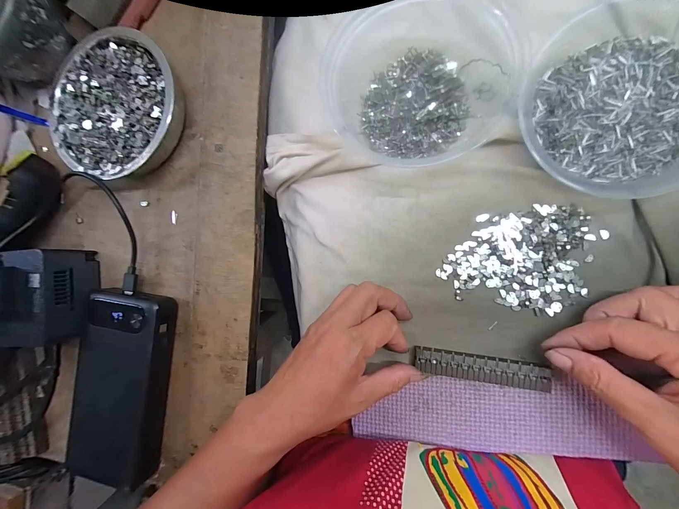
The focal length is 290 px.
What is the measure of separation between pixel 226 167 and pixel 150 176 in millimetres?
75

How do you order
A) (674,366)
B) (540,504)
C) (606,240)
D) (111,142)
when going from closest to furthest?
1. (674,366)
2. (540,504)
3. (606,240)
4. (111,142)

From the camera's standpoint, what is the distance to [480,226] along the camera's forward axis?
0.229 meters

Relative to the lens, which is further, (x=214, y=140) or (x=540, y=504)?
(x=214, y=140)

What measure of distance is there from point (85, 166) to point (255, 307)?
181 millimetres

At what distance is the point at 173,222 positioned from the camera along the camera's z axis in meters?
0.250

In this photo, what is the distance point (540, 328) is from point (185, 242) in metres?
0.295

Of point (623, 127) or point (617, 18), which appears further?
point (617, 18)

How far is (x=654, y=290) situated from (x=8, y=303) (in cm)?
43.7

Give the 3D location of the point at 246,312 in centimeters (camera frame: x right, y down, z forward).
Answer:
(-7.7, 4.8, 23.8)

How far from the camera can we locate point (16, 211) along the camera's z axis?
24.4 centimetres

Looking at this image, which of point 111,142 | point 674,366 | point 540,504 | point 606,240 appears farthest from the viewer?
point 111,142

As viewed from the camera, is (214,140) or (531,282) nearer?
(531,282)

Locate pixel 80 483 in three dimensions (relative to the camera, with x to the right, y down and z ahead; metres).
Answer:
(-0.362, 0.319, 0.401)

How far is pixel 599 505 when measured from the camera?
0.635 feet

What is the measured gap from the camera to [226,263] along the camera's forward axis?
0.241m

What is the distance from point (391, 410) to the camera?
0.242m

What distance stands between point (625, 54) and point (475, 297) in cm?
18.9

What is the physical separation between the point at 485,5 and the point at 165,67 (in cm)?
26.7

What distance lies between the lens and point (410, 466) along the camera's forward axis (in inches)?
7.82

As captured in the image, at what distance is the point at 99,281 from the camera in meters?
0.262

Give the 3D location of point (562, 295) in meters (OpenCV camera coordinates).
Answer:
(0.168, 0.031, 0.217)

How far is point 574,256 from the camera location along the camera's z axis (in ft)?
0.708
